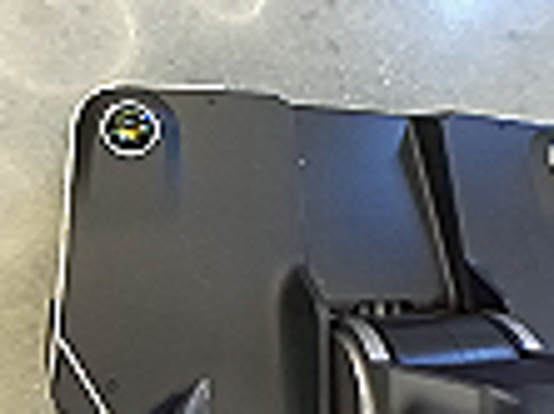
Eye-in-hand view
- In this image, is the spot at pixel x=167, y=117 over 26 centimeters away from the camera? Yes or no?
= Yes.
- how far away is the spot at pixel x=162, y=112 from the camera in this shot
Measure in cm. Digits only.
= 45.0
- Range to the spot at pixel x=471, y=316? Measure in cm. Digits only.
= 42.7
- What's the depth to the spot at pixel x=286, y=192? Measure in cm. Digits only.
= 47.1
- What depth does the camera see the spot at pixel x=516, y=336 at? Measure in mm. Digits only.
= 414
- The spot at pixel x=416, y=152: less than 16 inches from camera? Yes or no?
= No.
